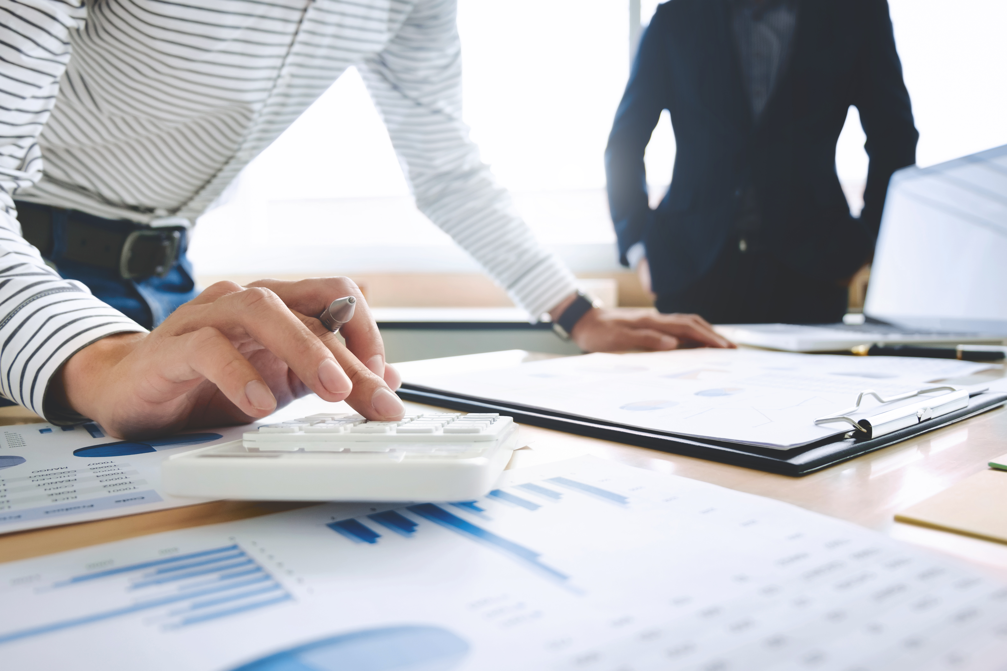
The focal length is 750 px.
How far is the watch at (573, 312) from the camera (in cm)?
83.5
